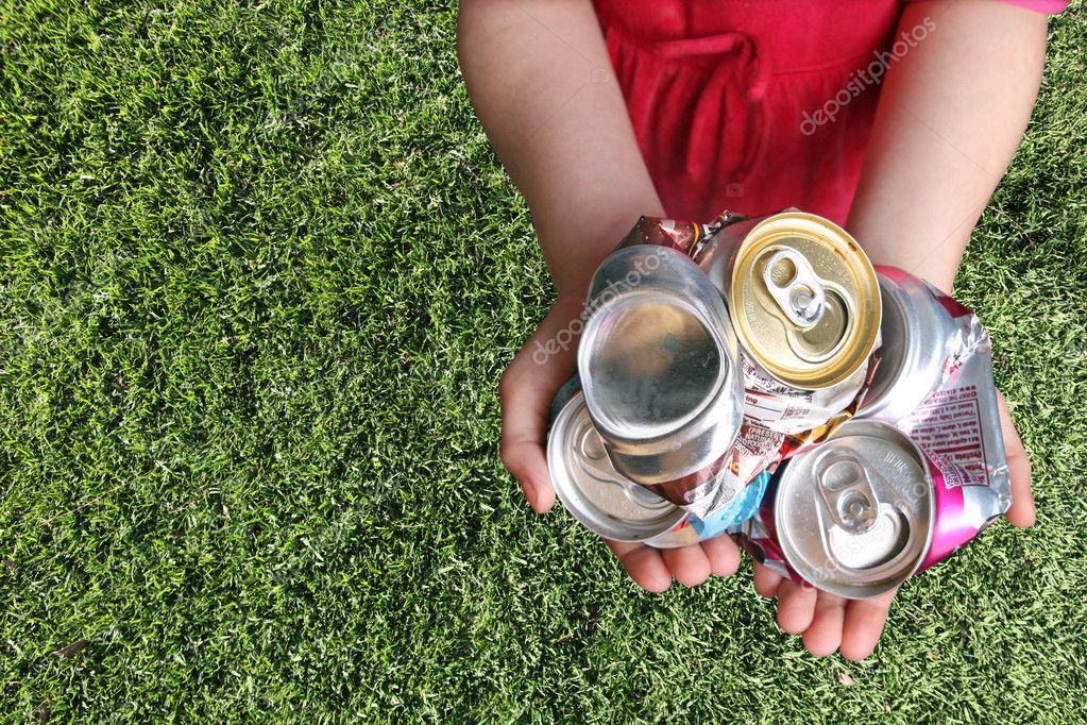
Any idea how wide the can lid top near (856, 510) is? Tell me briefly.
Probably around 55 mm.
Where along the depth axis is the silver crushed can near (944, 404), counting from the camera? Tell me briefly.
About 334 mm from the camera.
